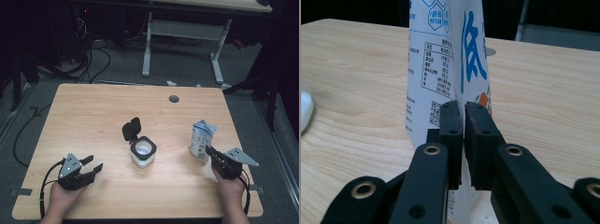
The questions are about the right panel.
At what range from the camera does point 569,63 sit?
352mm

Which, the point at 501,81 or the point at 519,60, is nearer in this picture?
the point at 501,81

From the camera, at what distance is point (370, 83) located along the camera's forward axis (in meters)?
0.303

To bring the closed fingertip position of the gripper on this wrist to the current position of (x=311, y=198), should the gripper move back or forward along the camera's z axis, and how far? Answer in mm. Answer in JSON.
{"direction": "forward", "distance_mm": 44}

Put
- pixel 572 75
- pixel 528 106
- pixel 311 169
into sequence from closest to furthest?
1. pixel 311 169
2. pixel 528 106
3. pixel 572 75

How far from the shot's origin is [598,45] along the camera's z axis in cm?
131.2

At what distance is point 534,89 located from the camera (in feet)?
0.932

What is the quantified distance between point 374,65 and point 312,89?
10.4 centimetres

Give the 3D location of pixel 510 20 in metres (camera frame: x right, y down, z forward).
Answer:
(0.448, -0.686, 1.519)

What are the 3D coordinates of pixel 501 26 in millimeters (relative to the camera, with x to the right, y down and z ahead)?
(393, -661, 1576)

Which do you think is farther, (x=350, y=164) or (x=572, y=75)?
(x=572, y=75)

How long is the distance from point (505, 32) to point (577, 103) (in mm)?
1490

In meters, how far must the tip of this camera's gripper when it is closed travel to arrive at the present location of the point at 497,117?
0.135

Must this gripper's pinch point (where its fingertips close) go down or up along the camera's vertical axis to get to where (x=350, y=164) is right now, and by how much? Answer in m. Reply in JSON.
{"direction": "down", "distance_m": 0.042}

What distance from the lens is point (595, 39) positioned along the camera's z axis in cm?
130.5

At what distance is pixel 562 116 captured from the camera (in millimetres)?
238

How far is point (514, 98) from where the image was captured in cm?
26.8

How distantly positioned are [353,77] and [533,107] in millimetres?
270

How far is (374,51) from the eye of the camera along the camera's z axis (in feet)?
1.320

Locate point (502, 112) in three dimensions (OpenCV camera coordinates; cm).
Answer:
(6.2, 0.1, 24.5)

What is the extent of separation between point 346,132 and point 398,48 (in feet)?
0.814

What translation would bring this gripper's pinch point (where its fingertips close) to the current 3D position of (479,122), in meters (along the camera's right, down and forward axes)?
(0.006, -0.002, -0.027)

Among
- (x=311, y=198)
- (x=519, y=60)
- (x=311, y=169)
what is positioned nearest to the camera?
(x=311, y=198)

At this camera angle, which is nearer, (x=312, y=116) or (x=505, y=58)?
(x=312, y=116)

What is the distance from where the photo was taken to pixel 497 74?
32.3 centimetres

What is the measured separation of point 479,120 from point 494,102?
181 millimetres

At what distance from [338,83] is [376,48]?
0.142 metres
